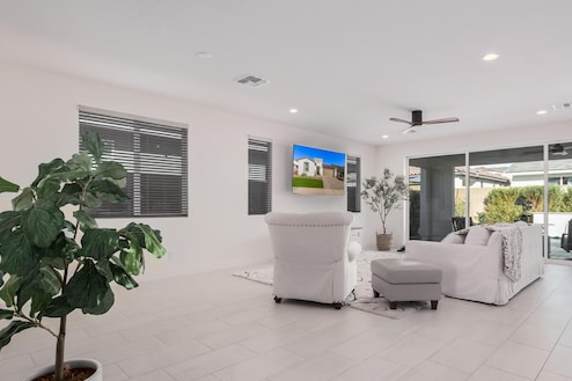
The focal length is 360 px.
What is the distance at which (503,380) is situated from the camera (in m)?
2.09

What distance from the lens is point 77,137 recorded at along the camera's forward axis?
14.5ft

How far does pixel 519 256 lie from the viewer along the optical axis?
12.9 ft

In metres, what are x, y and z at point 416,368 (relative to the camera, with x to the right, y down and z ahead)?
(0.84, 1.15, 2.24)

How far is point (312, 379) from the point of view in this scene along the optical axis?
213 centimetres

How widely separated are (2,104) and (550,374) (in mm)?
5370

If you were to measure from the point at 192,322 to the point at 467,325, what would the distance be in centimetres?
243

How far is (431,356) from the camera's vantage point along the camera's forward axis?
2.43 metres

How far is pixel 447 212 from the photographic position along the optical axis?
805 cm

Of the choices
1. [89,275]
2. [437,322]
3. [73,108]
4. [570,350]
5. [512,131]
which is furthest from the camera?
[512,131]

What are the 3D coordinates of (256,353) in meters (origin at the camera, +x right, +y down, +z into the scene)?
(-0.21, 1.17, 2.51)

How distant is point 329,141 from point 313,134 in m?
0.54

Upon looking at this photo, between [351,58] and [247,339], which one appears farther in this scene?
[351,58]

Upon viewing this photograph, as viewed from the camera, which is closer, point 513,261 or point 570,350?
point 570,350

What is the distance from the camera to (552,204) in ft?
21.3

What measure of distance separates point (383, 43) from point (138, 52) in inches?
94.2

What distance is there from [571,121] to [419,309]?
5.24 meters

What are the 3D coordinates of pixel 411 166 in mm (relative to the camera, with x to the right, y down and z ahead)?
(3037, -575, 8595)

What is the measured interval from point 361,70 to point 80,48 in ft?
9.41

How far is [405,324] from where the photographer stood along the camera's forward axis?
3075 mm

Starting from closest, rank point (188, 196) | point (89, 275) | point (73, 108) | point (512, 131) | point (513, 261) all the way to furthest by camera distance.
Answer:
point (89, 275) < point (513, 261) < point (73, 108) < point (188, 196) < point (512, 131)

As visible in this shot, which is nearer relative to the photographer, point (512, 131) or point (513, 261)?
point (513, 261)

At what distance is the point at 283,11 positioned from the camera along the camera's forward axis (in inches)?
113
